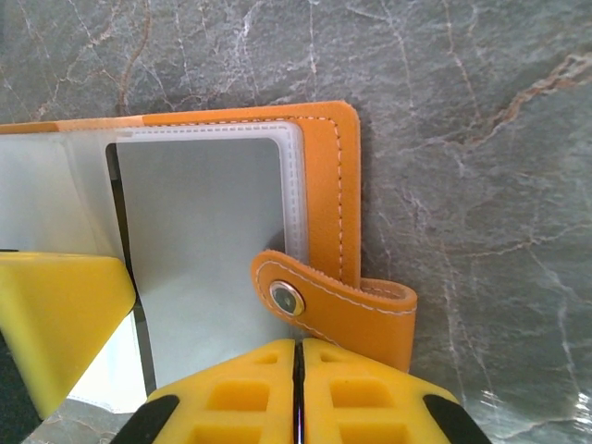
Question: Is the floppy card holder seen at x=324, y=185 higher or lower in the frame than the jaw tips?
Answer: The floppy card holder seen at x=324, y=185 is higher in the frame.

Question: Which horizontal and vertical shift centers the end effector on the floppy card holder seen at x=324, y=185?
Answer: Move 0.5 centimeters right and 4.4 centimeters up to align with the floppy card holder seen at x=324, y=185.

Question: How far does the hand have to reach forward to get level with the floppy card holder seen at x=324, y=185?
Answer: Around 0.7 centimeters forward.

